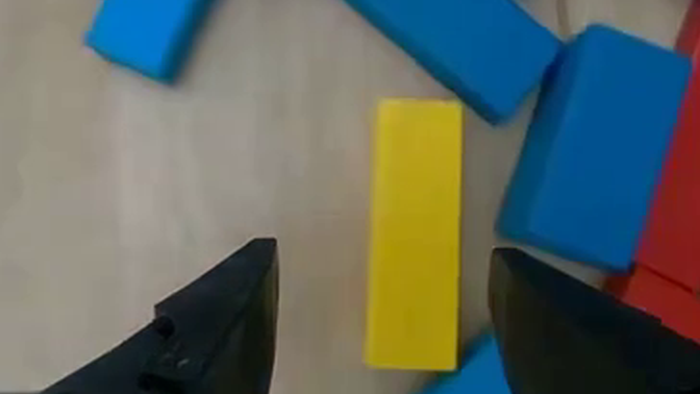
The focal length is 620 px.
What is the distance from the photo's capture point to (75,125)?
182 millimetres

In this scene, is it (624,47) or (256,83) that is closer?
(624,47)

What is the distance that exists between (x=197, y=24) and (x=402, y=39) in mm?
61

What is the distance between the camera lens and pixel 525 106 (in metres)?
0.189

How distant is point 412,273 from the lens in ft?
0.560

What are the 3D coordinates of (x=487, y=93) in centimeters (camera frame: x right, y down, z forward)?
(3.9, -3.0, 17.6)

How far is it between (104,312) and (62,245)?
2.3 centimetres

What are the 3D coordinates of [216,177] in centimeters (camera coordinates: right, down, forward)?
(-4.0, -0.6, 18.4)

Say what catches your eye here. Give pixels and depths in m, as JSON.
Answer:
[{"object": "yellow block", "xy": [414, 233], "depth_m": 0.172}]

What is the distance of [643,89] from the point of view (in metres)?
0.162

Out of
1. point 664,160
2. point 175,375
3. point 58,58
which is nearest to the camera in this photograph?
point 175,375

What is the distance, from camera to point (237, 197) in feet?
0.602

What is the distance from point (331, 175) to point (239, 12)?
2.26 inches

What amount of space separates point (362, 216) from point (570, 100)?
0.066 metres

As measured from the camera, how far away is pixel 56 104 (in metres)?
0.182

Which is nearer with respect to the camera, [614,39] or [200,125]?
[614,39]

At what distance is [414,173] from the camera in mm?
173

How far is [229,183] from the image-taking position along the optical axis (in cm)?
18.4
